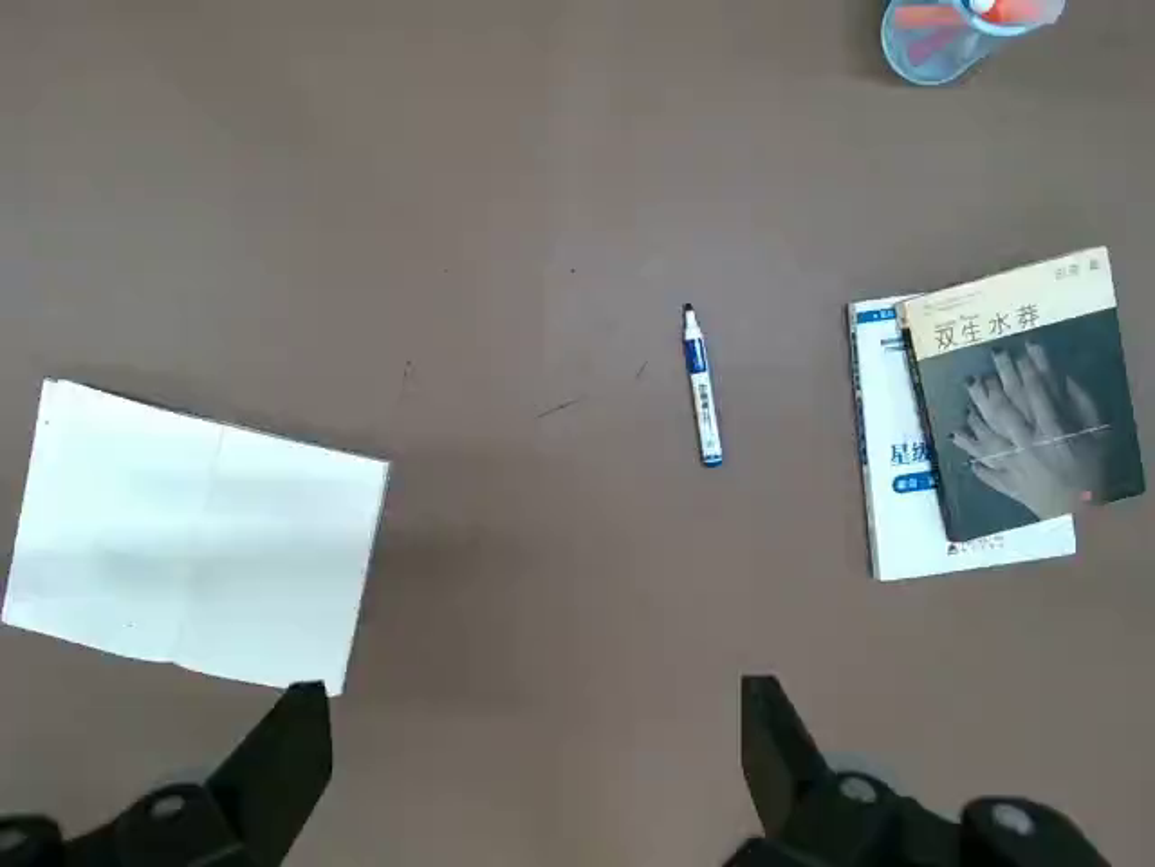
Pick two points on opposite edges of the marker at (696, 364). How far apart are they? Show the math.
Real size ≈ 13.5 cm
Edge pixels: (687, 304), (713, 464)
Size in pixels = sqrt((713 - 687)^2 + (464 - 304)^2) = 162 px
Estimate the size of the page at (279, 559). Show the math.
Real size ≈ 20.7 cm
Edge pixels: (254, 681), (304, 444)
Size in pixels = sqrt((304 - 254)^2 + (681 - 444)^2) = 242 px
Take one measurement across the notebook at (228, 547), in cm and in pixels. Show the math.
Real size ≈ 28.8 cm
Edge pixels: (24, 503), (365, 577)
Size in pixels = sqrt((365 - 24)^2 + (577 - 503)^2) = 349 px
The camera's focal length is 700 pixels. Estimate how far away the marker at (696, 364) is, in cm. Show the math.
Distance = focal length * real size / size in pixels = 700 * 13.5 / 162 = 58.3 cm
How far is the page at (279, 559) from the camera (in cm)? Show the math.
Distance = focal length * real size / size in pixels = 700 * 20.7 / 242 = 59.9 cm
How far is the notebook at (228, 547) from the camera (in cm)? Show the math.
Distance = focal length * real size / size in pixels = 700 * 28.8 / 349 = 57.8 cm
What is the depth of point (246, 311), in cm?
57.4
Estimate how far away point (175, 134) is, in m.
0.56
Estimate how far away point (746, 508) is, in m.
0.60
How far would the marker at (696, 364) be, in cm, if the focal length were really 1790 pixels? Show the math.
Distance = focal length * real size / size in pixels = 1790 * 13.5 / 162 = 149.2 cm
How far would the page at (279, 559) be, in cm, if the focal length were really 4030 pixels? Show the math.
Distance = focal length * real size / size in pixels = 4030 * 20.7 / 242 = 344.7 cm
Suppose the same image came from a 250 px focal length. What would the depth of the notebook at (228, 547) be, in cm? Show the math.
Distance = focal length * real size / size in pixels = 250 * 28.8 / 349 = 20.6 cm
